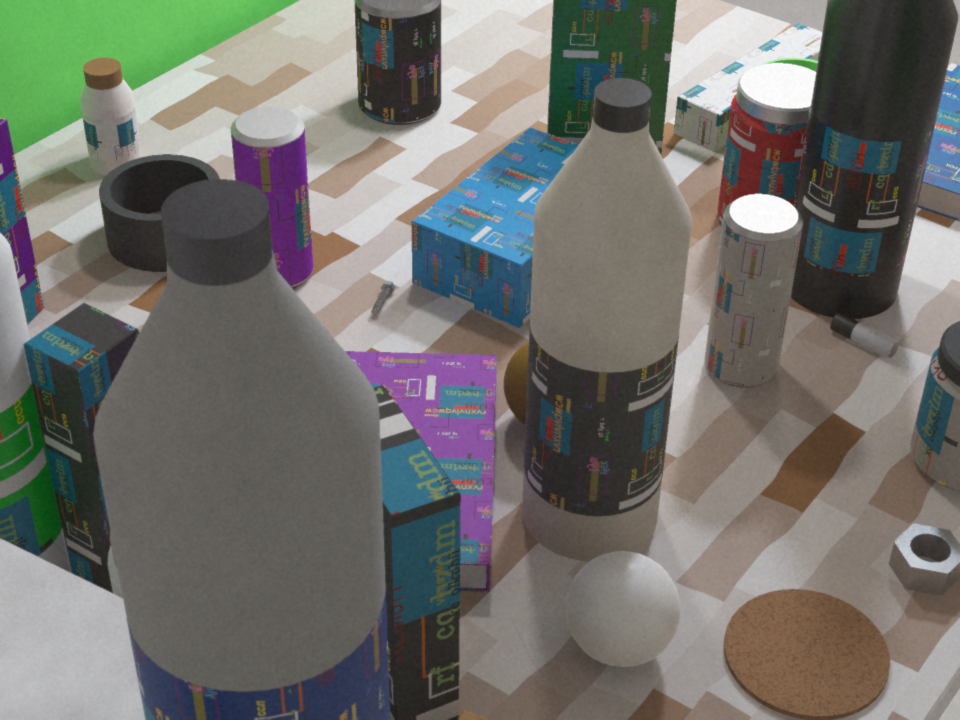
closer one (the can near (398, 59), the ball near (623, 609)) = The ball.
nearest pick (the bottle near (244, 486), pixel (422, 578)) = The bottle near (244, 486).
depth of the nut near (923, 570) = 99.2 centimetres.
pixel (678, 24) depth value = 157.3 centimetres.
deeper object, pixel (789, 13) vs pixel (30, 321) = Pixel (789, 13).
